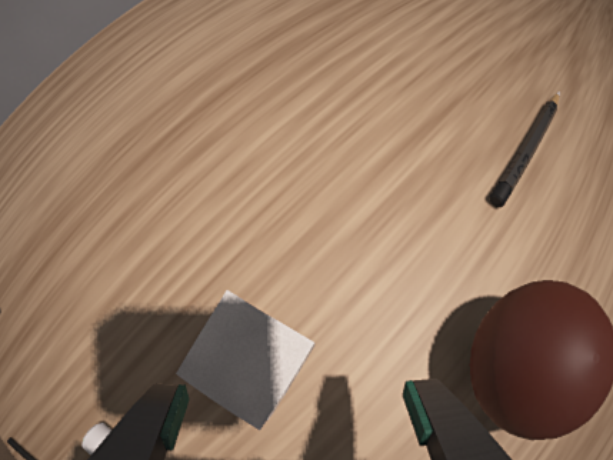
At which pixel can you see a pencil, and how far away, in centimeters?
(525,155), 14.9 centimeters

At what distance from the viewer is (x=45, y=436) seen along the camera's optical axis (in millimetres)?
114

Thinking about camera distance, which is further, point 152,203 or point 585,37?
point 585,37

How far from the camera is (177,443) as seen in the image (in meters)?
0.116

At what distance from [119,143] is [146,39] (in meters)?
0.094

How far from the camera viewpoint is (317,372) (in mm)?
126

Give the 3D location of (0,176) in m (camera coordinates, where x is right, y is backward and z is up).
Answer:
(-0.207, -0.171, 0.045)

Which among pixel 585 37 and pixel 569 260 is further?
pixel 585 37

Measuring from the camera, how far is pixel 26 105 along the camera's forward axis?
0.193 m

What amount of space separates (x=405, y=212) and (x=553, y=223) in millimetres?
81

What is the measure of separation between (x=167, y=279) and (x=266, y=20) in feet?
0.565

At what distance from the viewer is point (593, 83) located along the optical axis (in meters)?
0.181

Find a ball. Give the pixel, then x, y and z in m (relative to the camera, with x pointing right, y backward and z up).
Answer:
(543, 360), at (0.067, -0.076, -0.034)

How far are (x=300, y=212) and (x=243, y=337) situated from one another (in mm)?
65

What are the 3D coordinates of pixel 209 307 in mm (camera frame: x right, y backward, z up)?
(-40, -136, -32)

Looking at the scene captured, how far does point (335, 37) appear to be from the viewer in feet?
0.620

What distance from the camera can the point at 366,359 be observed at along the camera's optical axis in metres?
0.127

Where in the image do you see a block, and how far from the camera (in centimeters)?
[245,360], 9.8 centimeters

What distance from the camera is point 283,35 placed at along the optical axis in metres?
0.192
